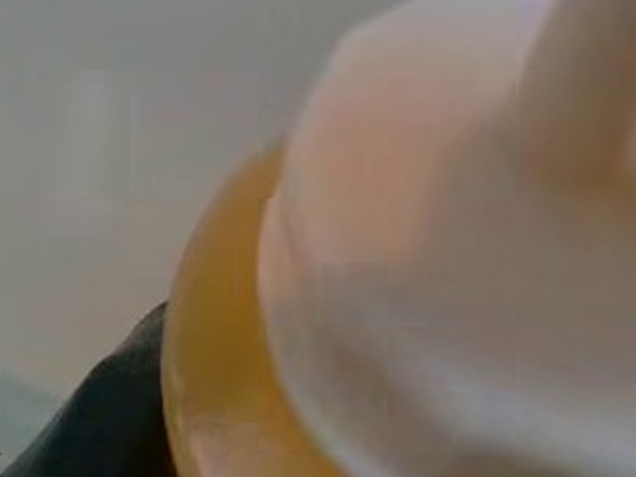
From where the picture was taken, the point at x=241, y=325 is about 6.1cm away.
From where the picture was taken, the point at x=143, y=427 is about 6.3cm away.
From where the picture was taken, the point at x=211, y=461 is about 5.8cm away.
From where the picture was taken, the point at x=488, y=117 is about 5.9cm away.
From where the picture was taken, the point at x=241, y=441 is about 5.8cm away.
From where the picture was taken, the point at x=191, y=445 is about 5.9cm away.
